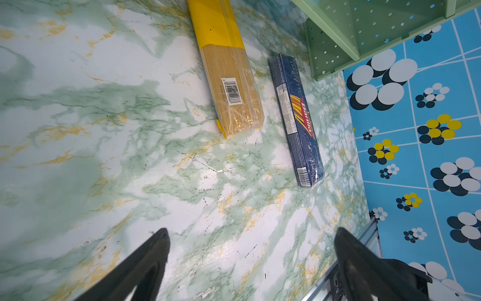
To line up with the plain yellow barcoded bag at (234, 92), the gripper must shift left.
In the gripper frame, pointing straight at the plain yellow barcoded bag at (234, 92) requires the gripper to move up.
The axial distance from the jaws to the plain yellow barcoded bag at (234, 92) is 0.188 metres.
